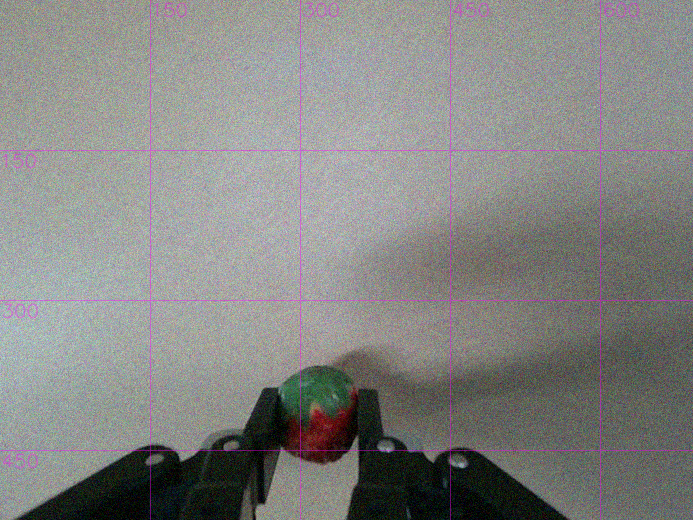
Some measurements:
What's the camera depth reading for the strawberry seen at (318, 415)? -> Maybe 5.4 inches.
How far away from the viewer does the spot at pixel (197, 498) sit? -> Around 3.5 inches.
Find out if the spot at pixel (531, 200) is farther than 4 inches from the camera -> Yes
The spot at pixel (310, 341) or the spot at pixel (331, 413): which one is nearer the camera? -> Pretty sure it's the spot at pixel (331, 413).
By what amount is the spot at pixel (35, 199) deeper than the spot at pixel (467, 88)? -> The spot at pixel (35, 199) sits 1.9 inches further back.
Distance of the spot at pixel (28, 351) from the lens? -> It's 8.5 inches away.
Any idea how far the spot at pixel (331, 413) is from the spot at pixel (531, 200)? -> Close to 4.1 inches.
